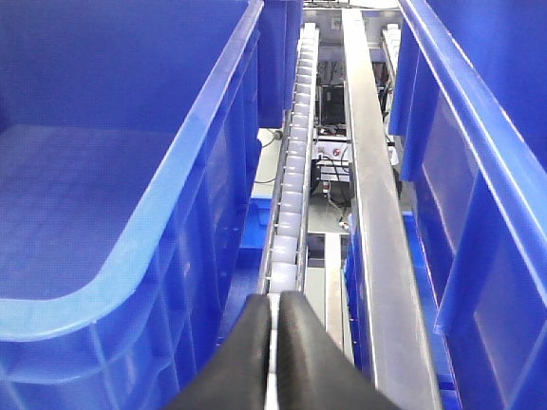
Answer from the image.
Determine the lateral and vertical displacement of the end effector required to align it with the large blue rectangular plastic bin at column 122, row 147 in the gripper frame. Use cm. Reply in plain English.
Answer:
The sideways and vertical offset from the gripper's axis to the large blue rectangular plastic bin at column 122, row 147 is 16.6 centimeters to the left and 6.0 centimeters down.
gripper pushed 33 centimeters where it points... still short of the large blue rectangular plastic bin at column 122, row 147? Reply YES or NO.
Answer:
YES
